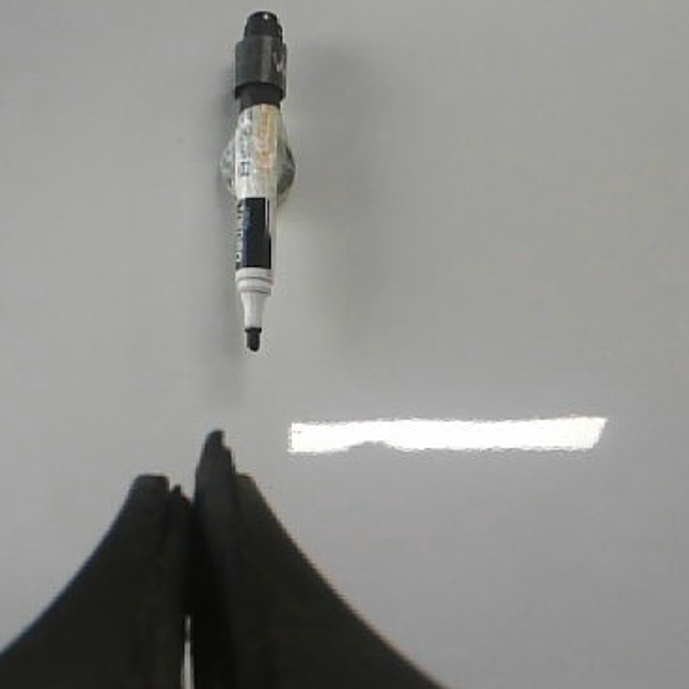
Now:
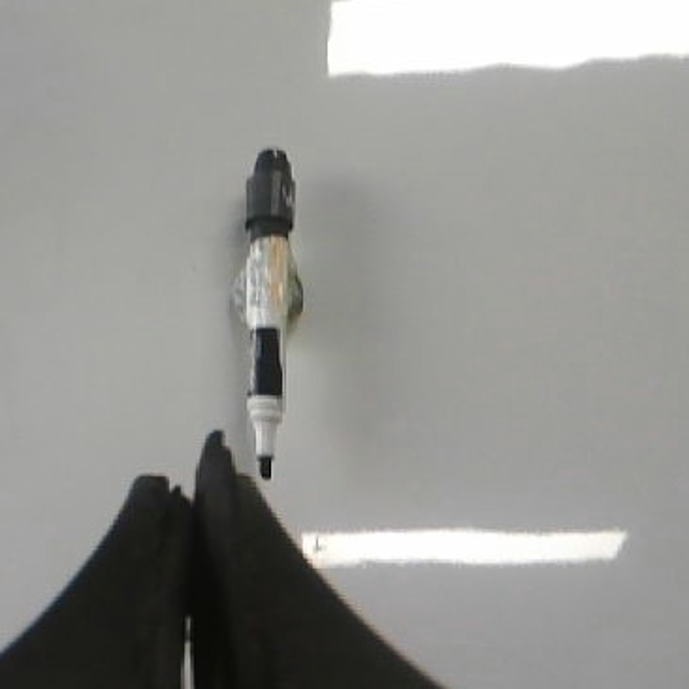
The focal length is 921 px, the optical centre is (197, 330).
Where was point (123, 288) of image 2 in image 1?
[107, 162]
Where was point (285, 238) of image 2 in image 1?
[276, 106]
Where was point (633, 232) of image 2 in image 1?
[636, 96]
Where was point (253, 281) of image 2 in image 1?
[241, 151]
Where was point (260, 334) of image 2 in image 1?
[249, 205]
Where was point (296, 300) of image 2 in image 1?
[287, 171]
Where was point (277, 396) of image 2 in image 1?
[266, 268]
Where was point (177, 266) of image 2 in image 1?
[164, 137]
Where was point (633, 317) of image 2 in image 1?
[633, 184]
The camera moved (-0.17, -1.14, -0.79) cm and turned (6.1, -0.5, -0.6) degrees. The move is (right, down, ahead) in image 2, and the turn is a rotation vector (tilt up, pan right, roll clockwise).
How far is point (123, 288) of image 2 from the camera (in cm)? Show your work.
Match in image 1: (107, 162)
Lens distortion: small
Corrected for the turn = (107, 162) rotated by (-6.1, 0.5, 0.6) degrees = (118, 261)
Disparity in y = 261 − 288 = -27 px
Pixels from centre = 261 − 330 = -69 px
Depth = (focal length × move down − pixels from centre × move ahead) / disparity = (921 × (-1.14) − (-69) × (-0.79)) / (-27) = (-1049.94 − 54.51) / (-27) = -1104.45 / (-27) = 40.9 cm
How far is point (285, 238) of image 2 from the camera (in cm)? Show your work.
Match in image 1: (276, 106)
Lens distortion: small
Corrected for the turn = (276, 106) rotated by (-6.1, 0.5, 0.6) degrees = (284, 208)
Disparity in y = 208 − 238 = -30 px
Pixels from centre = 208 − 330 = -122 px
Depth = (focal length × move down − pixels from centre × move ahead) / disparity = (921 × (-1.14) − (-122) × (-0.79)) / (-30) = (-1049.94 − 96.38) / (-30) = -1146.32 / (-30) = 38.2 cm
